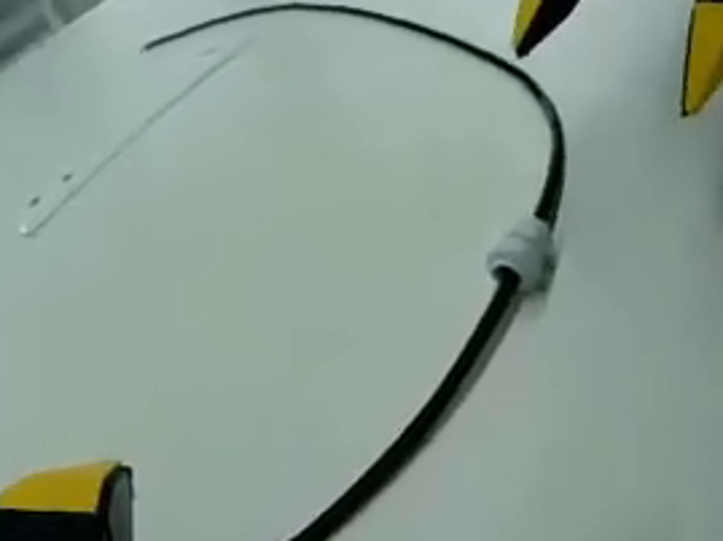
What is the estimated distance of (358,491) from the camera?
18.7 cm

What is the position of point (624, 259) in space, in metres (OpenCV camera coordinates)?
(0.114, -0.003, 0.229)

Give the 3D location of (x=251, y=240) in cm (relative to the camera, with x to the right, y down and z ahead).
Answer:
(-6.0, -1.5, 30.4)

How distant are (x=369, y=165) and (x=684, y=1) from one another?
331 mm

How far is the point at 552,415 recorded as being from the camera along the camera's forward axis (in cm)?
19.1

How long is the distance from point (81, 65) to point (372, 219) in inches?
23.11

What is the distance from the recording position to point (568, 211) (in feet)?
0.84

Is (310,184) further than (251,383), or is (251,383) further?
(310,184)

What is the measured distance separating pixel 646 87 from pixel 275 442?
0.30 metres

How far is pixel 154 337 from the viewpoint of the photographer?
27.1cm

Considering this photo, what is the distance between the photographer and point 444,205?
283 mm

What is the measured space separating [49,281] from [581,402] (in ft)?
1.04

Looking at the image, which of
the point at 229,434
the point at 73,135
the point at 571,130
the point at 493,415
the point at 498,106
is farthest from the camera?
the point at 73,135

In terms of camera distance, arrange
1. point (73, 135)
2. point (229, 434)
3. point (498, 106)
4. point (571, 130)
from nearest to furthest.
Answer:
point (229, 434) → point (571, 130) → point (498, 106) → point (73, 135)

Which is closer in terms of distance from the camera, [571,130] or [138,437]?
[138,437]

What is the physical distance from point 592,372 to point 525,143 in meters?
0.15

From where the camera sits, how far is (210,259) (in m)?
0.30

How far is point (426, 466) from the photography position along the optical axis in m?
0.19

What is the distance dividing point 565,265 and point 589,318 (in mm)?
31

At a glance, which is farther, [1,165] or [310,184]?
[1,165]

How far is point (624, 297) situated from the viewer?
0.21m

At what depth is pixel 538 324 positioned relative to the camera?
0.22m

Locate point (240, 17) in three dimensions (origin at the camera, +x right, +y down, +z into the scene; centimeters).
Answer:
(-14.8, -28.6, 60.3)
